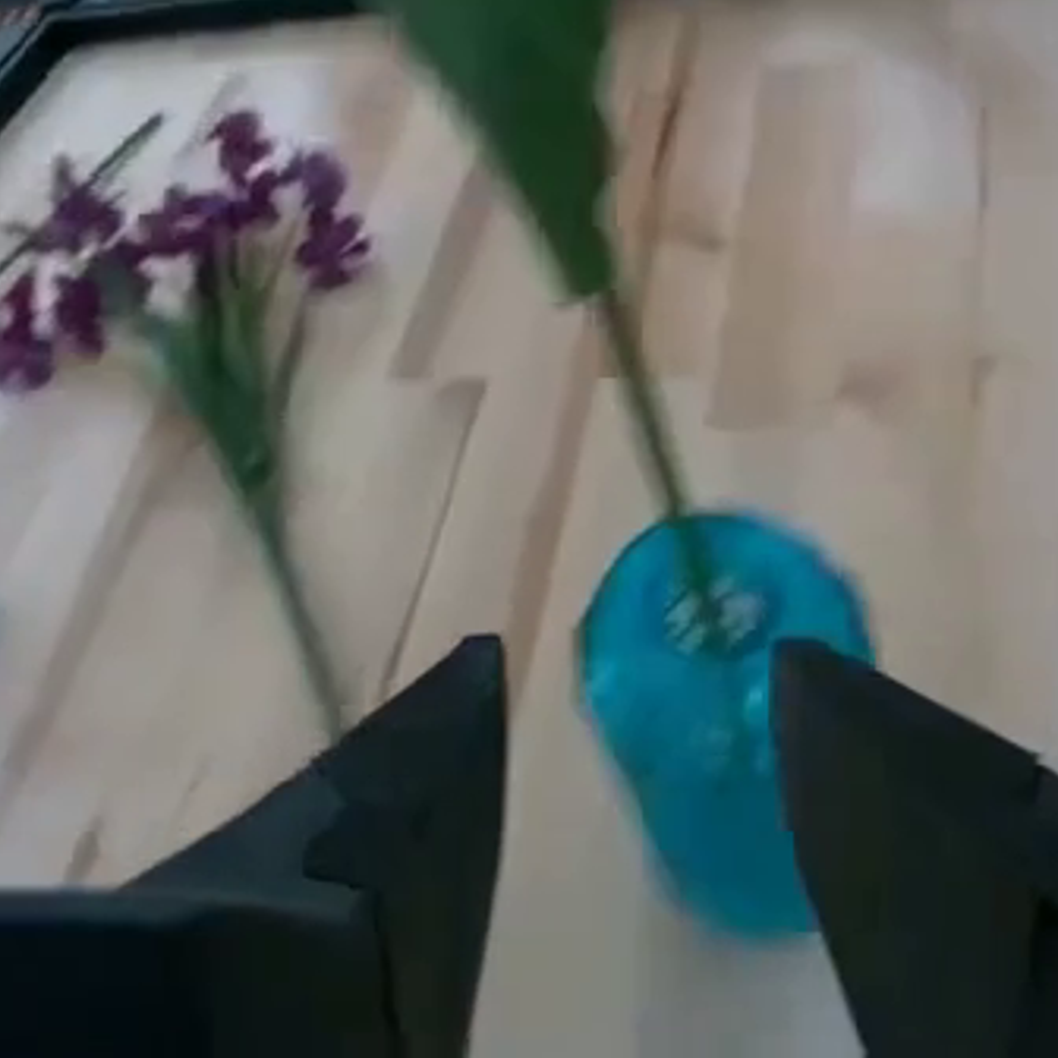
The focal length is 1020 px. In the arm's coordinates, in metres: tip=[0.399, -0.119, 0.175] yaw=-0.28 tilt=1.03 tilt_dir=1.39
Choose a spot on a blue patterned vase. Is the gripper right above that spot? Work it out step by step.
Blue patterned vase: at (716, 691)
Spot straight below the gripper: (721, 1031)
Offset right in the image ~ 0.007 m
Offset up in the image ~ 0.025 m
Image right, in the arm's axes = (cos(yaw), sin(yaw)) = (cos(-0.28), sin(-0.28)) = (0.961, -0.276)
Image up, in the arm's axes = (-sin(yaw), cos(yaw)) = (0.276, 0.961)
Move = offset right * image right + offset up * image up = 0.007 * (0.961, -0.276) + 0.025 * (0.276, 0.961) = (0.014, 0.022) m
New position = tip + move = (0.399, -0.119) + (0.014, 0.022) = (0.413, -0.097) m
Length of the move = sqrt(0.014**2 + 0.022**2) = 0.026 m
Lined up (within 0.02 m)? 0.026 >= 0.02, so no
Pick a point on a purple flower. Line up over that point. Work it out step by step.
Purple flower: at (181, 240)
Spot straight below the gripper: (721, 1031)
Offset right in the image ~ -0.199 m
Offset up in the image ~ 0.310 m
Image right, in the arm's axes = (cos(yaw), sin(yaw)) = (cos(-0.28), sin(-0.28)) = (0.961, -0.276)
Image up, in the arm's axes = (-sin(yaw), cos(yaw)) = (0.276, 0.961)
Move = offset right * image right + offset up * image up = -0.199 * (0.961, -0.276) + 0.310 * (0.276, 0.961) = (-0.106, 0.353) m
New position = tip + move = (0.399, -0.119) + (-0.106, 0.353) = (0.293, 0.234) m
Length of the move = sqrt((-0.106)**2 + 0.353**2) = 0.369 m
Lined up to begin with (within 0.02 m)? 0.369 >= 0.02, so no
